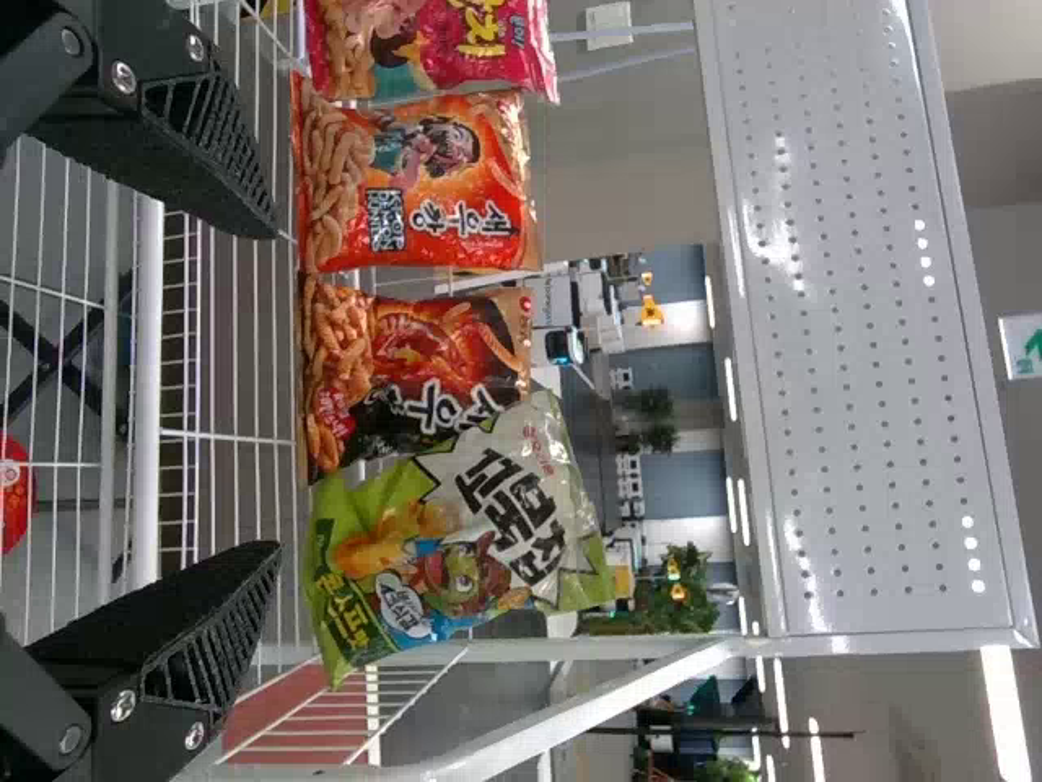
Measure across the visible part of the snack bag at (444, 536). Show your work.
Actual size ≈ 21.8 cm
Edge pixels: (305, 579), (584, 493)
Apparent size = sqrt((584 - 305)^2 + (579 - 493)^2) = 292 px
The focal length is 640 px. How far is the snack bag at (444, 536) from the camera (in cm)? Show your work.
Depth = focal length * actual size / apparent size = 640 * 21.8 / 292 = 47.8 cm
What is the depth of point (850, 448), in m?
0.506
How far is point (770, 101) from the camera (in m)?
0.552
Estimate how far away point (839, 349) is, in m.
0.519
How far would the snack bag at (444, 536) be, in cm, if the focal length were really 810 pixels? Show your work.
Depth = focal length * actual size / apparent size = 810 * 21.8 / 292 = 60.5 cm
